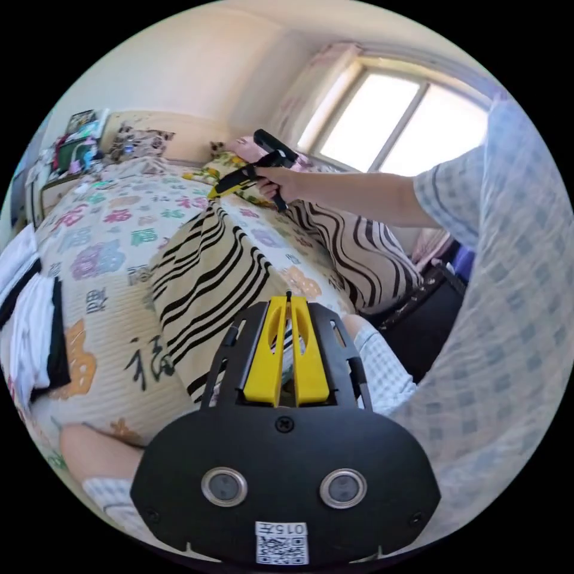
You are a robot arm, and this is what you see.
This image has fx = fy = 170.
What's the distance from my viewpoint to pixel (384, 162)? Use centimetres. A rough figure will do.
around 103 cm
Which is nearer to us in this shot, pixel (219, 169) or pixel (403, 274)?
pixel (403, 274)
Say the depth of pixel (257, 359). Use centimetres. A rough figure will do.
around 8 cm
Pixel (203, 207) — depth? Use centimetres. A rough figure will do.
around 70 cm
How far off is pixel (384, 162) from pixel (178, 193)? Use centimetres. A rough figure will do.
around 156 cm
What is the direct line distance between pixel (203, 207) and pixel (385, 369)? Use centimetres. A rough figure will do.
around 95 cm
What distance separates pixel (385, 369) from the camera? Use centimetres. A rough figure will do.
around 31 cm
